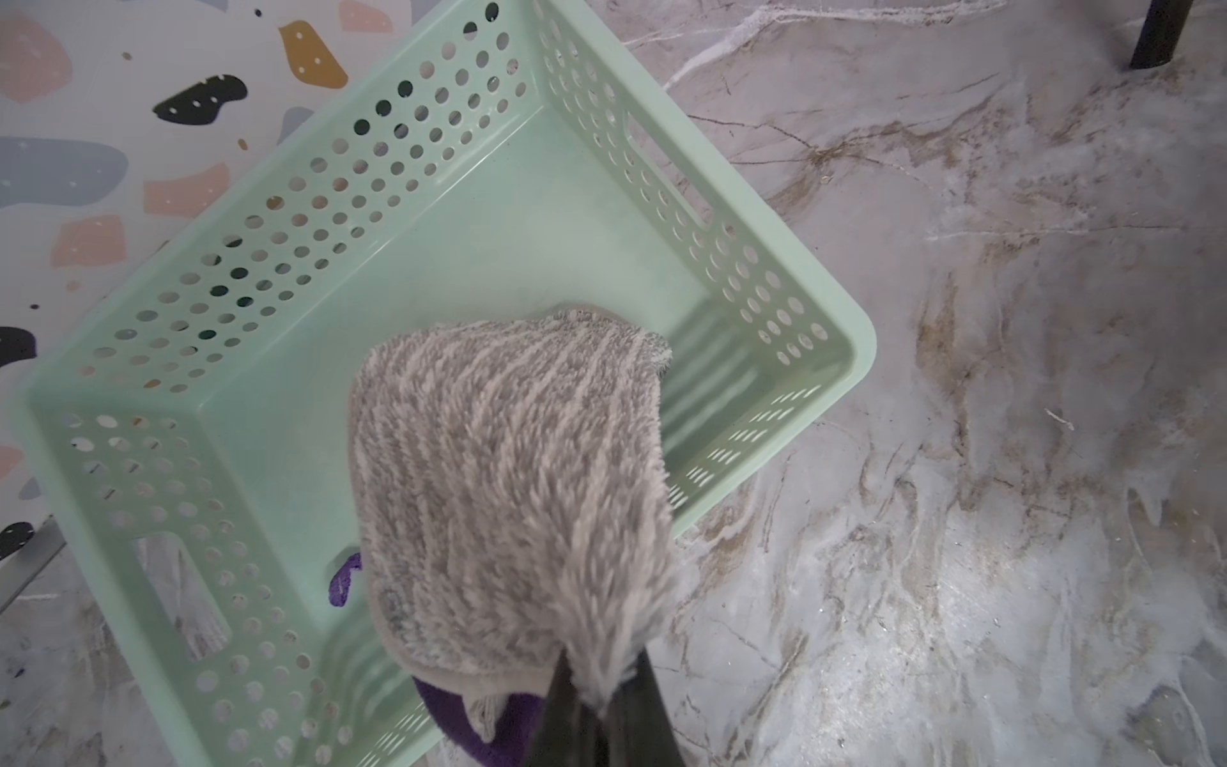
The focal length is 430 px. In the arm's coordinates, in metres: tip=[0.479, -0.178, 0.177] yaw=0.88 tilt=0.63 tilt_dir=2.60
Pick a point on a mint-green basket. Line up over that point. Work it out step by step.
Mint-green basket: pixel (857, 346)
Going straight down, the gripper lands at: (636, 530)
Error right in the picture ≈ 0.093 m
Error up in the picture ≈ 0.079 m
Picture right, in the arm's axes = (cos(yaw), sin(yaw)) = (cos(0.88), sin(0.88)) = (0.637, 0.771)
Picture up, in the arm's axes = (-sin(yaw), cos(yaw)) = (-0.771, 0.637)
Move = error right * picture right + error up * picture up = 0.093 * (0.637, 0.771) + 0.079 * (-0.771, 0.637) = (-0.002, 0.122) m
Goal = tip + move = (0.479, -0.178) + (-0.002, 0.122) = (0.477, -0.056) m
Distance to move = sqrt((-0.002)^2 + 0.122^2) = 0.122 m
Lined up before the move (within 0.02 m)? 0.122 >= 0.02, so no
